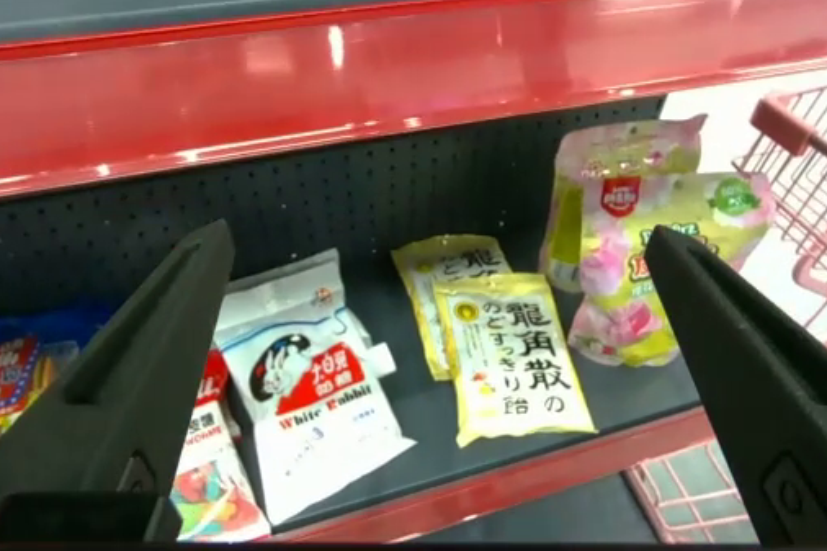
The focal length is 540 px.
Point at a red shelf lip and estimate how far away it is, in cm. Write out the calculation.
Location: (35, 116)
Opposite edges: (392, 3), (409, 130)
Span in pixels = sqrt((409 - 392)**2 + (130 - 3)**2) = 128 px
Real span ~ 3.9 cm
Depth = focal length * real span / span in pixels = 540 * 3.9 / 128 = 16.5 cm
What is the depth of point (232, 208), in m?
0.563
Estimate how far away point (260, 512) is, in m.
0.456
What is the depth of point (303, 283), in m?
0.563
